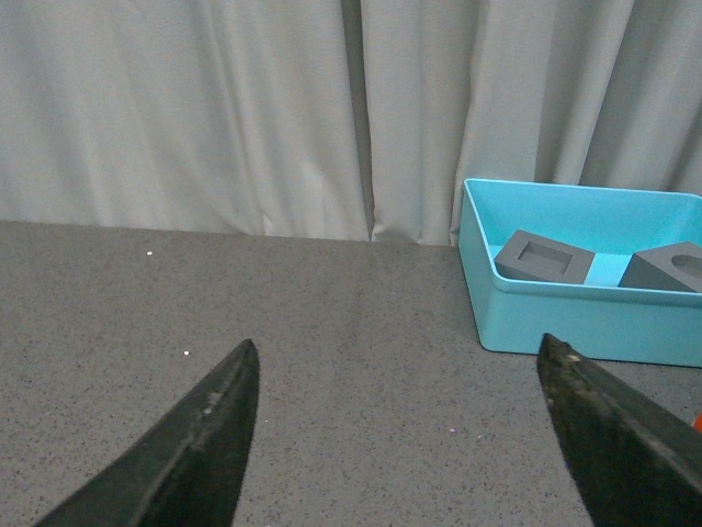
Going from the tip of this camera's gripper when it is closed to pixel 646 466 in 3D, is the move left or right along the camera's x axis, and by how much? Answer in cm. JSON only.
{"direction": "right", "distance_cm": 3.6}

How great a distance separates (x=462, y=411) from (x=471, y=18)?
43.8 centimetres

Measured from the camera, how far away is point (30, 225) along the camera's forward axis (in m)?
0.674

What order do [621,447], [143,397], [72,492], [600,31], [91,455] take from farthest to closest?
[600,31], [143,397], [91,455], [72,492], [621,447]

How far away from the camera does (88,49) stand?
1.783 ft

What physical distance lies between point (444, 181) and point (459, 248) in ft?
0.341

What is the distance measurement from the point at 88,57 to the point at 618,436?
67.5 cm

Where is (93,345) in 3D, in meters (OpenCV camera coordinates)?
(-0.276, 0.080, 0.467)

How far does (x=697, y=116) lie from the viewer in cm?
58.0

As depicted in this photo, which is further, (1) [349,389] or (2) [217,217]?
(2) [217,217]

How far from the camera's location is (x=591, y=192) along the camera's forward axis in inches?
23.87

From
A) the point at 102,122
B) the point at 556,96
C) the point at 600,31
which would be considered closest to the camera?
the point at 600,31

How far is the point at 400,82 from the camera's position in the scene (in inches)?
20.41

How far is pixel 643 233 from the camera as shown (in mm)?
634

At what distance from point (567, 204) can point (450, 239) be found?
0.171 meters

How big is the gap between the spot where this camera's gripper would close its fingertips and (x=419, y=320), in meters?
0.422

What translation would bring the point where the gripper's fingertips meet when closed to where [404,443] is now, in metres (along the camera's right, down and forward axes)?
(0.037, 0.131, 0.278)

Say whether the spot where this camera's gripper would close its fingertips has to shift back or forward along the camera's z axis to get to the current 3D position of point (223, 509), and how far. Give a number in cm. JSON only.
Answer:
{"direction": "back", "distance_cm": 2.2}

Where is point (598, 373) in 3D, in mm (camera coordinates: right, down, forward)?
(47, 19, 82)

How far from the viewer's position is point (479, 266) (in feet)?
1.610

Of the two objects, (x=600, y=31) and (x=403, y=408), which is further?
(x=600, y=31)

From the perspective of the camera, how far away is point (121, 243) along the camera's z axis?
2.099ft

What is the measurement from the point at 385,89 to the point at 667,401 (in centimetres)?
44.8

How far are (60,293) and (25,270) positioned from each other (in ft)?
0.280

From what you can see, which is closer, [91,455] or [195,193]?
[91,455]

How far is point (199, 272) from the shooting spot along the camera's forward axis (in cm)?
58.5

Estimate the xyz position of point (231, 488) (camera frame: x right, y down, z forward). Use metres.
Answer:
(-0.023, 0.042, 0.084)
